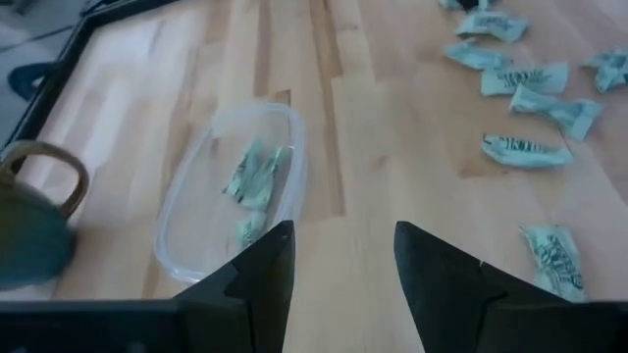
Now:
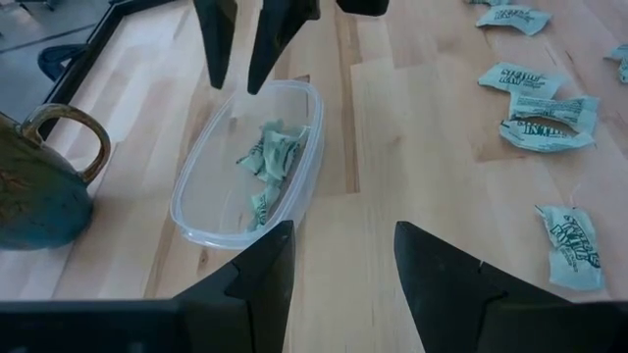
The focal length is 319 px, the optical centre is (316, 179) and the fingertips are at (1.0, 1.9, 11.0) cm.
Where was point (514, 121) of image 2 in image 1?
[496, 137]
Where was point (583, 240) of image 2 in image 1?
[566, 261]
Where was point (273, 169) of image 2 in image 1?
[257, 193]
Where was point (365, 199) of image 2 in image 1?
[352, 222]
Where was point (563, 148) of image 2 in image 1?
[544, 164]
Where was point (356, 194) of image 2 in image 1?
[343, 217]
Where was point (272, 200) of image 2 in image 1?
[258, 227]
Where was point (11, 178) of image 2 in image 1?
out of view
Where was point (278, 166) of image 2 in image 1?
[262, 189]
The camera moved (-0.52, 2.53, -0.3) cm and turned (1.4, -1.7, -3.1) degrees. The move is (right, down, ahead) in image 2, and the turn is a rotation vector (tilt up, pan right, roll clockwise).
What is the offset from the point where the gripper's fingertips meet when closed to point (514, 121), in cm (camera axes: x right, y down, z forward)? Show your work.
In image 1: (496, 137)
Lens distortion: small
With the camera's turn undone = (496, 137) rotated by (-1.4, 1.7, 3.1) degrees = (510, 154)
Parallax in y = 154 − 121 = 33 px
Pixels from centre = 154 − 179 = -25 px
Depth = (focal length × move down − pixels from centre × move ahead) / parallax = (319 × 2.53 − (-25) × (-0.3)) / 33 = (807.07 − 7.5) / 33 = 799.57 / 33 = 24.2 cm
Right of the camera ≈ 15.2 cm
Down from the camera ≈ -4.5 cm
From the fingertips = (right, down, depth) − fingertips = (15.2, -4.5, 24.2) − (1.0, 1.9, 11.0) = (14.2, -6.4, 13.2) cm
Would closing now pinch that exact spot? no
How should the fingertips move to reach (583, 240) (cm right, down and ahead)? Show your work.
In image 1: (566, 261)
Lens distortion: small
With the camera's turn undone = (566, 261) rotated by (-1.4, 1.7, 3.1) degrees = (578, 286)
Parallax in y = 286 − 240 = 46 px
Pixels from centre = 286 − 179 = 107 px
Depth = (focal length × move down − pixels from centre × move ahead) / parallax = (319 × 2.53 − 107 × (-0.3)) / 46 = (807.07 − (-32.1)) / 46 = 839.17 / 46 = 18.2 cm
Right of the camera ≈ 15.4 cm
Down from the camera ≈ 3.5 cm
From the fingertips = (right, down, depth) − fingertips = (15.4, 3.5, 18.2) − (1.0, 1.9, 11.0) = (14.4, 1.6, 7.2) cm
Would closing now pinch that exact spot? no
